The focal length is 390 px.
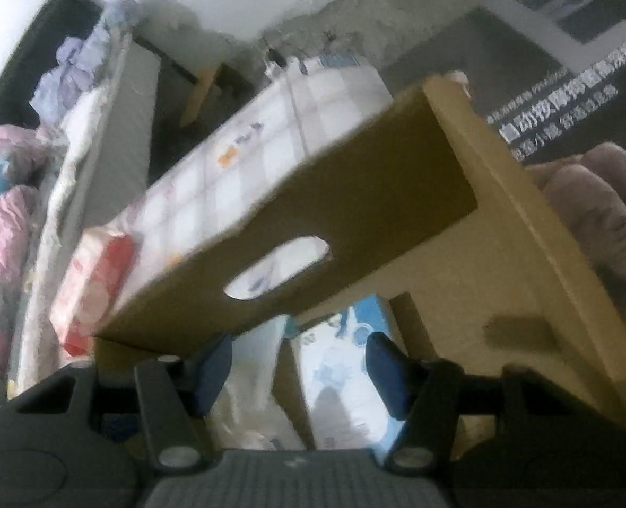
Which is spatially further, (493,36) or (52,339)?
(52,339)

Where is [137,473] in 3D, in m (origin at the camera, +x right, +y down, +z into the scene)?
(-0.027, 0.034, 0.050)

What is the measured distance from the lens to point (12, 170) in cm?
98.3

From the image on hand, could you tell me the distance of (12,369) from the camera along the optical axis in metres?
0.598

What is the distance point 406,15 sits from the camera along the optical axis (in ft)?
3.542

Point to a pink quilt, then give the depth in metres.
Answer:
(1, 234), 0.847 metres

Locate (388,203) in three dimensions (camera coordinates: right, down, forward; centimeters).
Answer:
(4.1, -2.8, 21.2)

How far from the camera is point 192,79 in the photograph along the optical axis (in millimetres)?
1728

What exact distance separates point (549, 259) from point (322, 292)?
181 millimetres

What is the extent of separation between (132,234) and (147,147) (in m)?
0.748

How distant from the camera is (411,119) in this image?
0.171m

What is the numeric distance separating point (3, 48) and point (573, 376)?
7.270 feet

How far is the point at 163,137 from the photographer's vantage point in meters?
1.286

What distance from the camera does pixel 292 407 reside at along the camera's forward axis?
247 mm

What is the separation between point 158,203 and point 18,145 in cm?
109.7

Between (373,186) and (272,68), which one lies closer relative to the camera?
(373,186)

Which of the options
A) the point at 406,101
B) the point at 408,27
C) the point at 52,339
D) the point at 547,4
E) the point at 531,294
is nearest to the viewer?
the point at 406,101

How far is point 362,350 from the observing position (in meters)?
0.227
